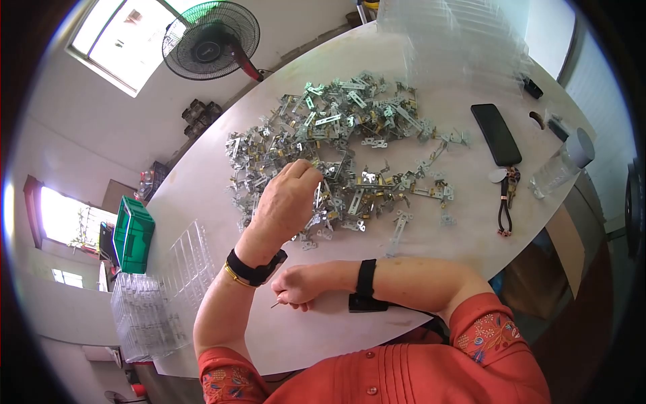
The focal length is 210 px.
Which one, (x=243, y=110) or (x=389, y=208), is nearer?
(x=389, y=208)

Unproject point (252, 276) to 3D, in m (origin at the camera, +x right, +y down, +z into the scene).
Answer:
(-0.113, 0.102, 0.291)

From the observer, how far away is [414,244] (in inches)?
13.89

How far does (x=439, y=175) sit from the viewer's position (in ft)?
1.134

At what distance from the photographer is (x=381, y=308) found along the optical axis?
32.3cm

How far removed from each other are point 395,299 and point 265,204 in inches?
9.52

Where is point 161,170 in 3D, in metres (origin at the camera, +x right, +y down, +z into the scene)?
(-2.533, -0.609, 2.406)

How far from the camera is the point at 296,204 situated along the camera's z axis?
275 mm

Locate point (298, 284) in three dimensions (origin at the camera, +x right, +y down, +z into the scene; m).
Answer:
(-0.048, 0.126, 0.332)

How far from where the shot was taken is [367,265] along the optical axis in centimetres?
31.4

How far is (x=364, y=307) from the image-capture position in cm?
32.6

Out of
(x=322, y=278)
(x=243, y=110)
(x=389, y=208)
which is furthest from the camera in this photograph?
(x=243, y=110)

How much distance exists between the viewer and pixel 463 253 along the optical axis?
310 millimetres

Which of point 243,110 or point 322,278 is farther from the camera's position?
point 243,110

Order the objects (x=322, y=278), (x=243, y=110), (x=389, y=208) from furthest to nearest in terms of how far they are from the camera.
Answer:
1. (x=243, y=110)
2. (x=389, y=208)
3. (x=322, y=278)

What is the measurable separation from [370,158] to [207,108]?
8.172 ft

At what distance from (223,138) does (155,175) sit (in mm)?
2613

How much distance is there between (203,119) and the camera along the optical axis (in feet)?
6.972

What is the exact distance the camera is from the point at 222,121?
27.69 inches

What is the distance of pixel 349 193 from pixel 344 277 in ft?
0.525

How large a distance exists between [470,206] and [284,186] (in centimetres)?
33.8

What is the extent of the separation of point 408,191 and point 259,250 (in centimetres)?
28.5
